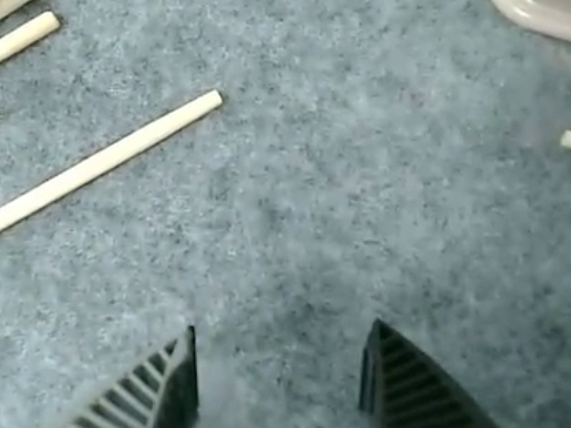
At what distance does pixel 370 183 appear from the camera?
0.163 metres

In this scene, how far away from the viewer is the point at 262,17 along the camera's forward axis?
0.557 feet

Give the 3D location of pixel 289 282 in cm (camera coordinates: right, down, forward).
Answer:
(0.1, 1.8, 15.9)

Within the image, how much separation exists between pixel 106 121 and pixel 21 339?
6.1cm

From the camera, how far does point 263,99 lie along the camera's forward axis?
166 mm

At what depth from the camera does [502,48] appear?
16.7 centimetres

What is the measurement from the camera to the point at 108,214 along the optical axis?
0.161 meters

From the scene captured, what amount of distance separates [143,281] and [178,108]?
46mm

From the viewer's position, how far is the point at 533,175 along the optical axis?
0.162 m

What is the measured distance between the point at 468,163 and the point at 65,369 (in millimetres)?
115

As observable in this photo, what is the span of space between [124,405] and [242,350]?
0.193 feet

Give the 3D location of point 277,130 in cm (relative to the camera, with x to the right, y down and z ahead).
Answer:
(-0.2, -2.2, 16.5)

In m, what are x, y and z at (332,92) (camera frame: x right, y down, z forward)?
(0.012, -0.032, 0.166)

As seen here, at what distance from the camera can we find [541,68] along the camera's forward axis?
16.6 cm

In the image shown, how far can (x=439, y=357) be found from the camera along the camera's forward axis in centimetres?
14.6

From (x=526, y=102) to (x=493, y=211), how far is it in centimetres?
2.9

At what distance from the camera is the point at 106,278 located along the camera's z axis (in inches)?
6.26
